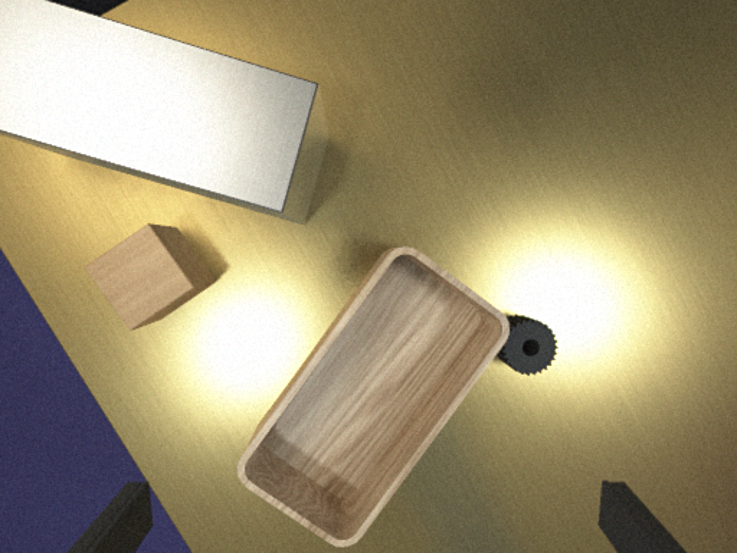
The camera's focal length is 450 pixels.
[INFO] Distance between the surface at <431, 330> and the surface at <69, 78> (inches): 8.8
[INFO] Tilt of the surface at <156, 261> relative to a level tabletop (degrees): 0
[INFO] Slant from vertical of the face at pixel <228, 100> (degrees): 90
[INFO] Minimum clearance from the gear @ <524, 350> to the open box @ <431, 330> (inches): 0.3
